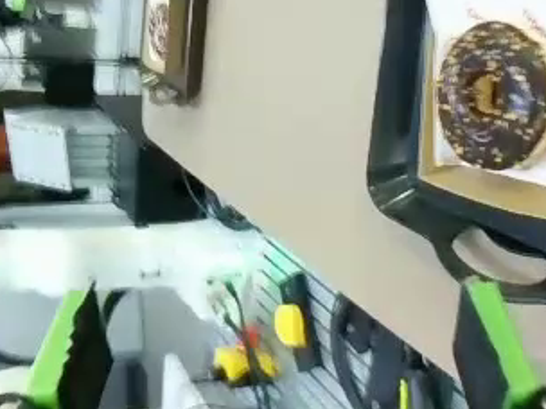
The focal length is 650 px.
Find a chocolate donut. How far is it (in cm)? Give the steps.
Position in the image: (498, 95)
Edge pixels: (489, 169), (498, 22)
Size in pixels = √((498 − 489)² + (169 − 22)²) = 147 px
Real size ≈ 9.0 cm
Depth = focal length × real size / size in pixels = 650 × 9.0 / 147 = 39.8 cm
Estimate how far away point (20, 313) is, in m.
4.26
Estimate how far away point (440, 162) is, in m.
0.44
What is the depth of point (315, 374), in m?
0.93
